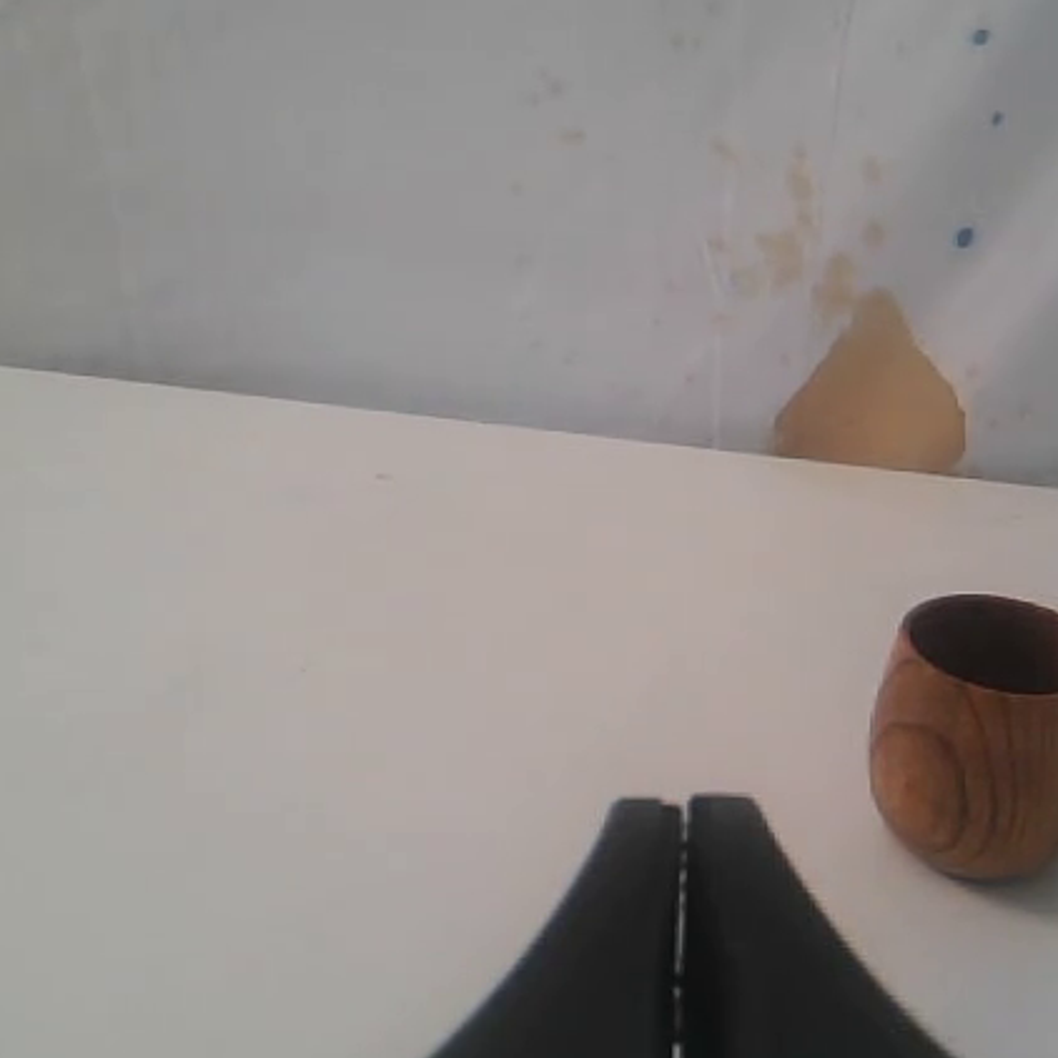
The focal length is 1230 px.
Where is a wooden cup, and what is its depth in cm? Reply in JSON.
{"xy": [989, 735], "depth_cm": 30.7}
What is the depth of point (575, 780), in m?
0.371
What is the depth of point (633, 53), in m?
0.552
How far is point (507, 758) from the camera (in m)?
0.380
